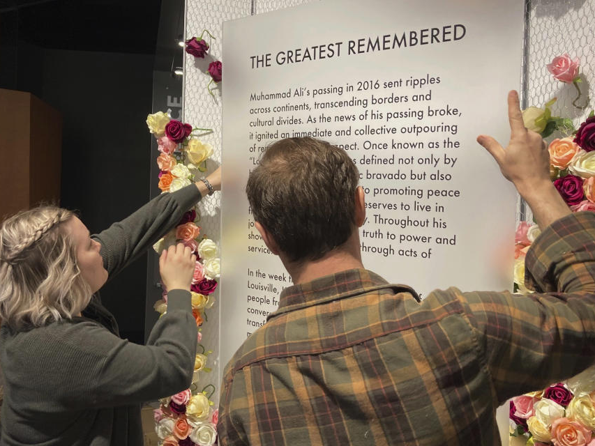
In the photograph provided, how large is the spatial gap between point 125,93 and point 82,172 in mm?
738

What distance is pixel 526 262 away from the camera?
95 centimetres

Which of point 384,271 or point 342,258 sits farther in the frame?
point 384,271

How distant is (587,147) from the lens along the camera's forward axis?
129 cm

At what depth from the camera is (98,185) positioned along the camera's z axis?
4.03m

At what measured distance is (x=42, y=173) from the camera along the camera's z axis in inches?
147

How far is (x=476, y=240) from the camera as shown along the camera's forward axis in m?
1.39

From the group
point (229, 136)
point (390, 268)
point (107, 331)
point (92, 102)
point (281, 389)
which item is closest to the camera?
point (281, 389)

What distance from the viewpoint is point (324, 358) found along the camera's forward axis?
764mm

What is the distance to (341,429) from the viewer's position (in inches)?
29.7

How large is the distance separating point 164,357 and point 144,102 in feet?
10.3

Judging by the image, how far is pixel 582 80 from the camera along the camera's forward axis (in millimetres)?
1360

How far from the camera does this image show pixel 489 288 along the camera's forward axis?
4.51ft

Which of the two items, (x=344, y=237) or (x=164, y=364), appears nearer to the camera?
(x=344, y=237)

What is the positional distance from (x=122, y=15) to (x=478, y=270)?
3.45 meters

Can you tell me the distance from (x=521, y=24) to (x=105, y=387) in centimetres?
140

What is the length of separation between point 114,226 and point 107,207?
7.98ft

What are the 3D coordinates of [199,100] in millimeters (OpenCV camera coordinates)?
(-426, -534, 2161)

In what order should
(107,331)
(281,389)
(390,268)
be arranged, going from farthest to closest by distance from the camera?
(390,268) → (107,331) → (281,389)

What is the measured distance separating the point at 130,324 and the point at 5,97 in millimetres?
1966

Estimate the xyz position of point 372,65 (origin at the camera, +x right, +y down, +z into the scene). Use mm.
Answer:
(229, -483, 1545)

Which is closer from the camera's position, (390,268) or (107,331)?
(107,331)

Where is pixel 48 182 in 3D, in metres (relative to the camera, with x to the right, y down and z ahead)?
(-1.93, -0.32, 3.84)
